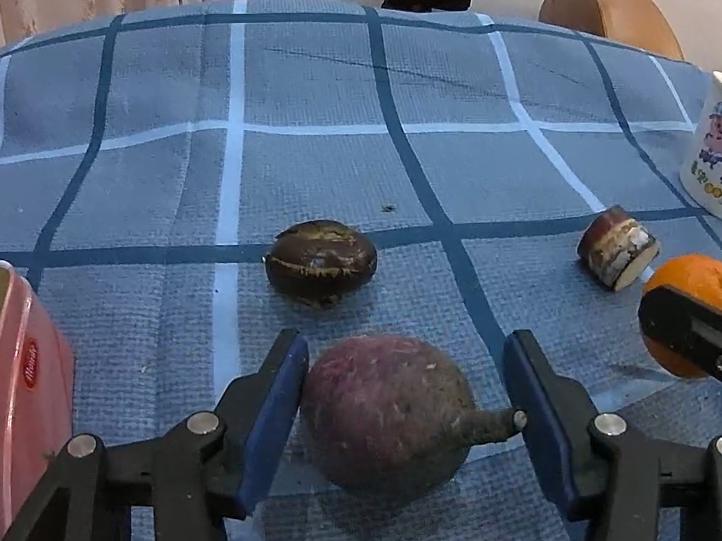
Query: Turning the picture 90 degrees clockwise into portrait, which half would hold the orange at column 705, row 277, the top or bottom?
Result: bottom
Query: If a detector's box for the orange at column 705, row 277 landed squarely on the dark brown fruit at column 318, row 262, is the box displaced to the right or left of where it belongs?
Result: left
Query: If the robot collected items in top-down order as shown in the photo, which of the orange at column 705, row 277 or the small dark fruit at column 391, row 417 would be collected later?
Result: the small dark fruit
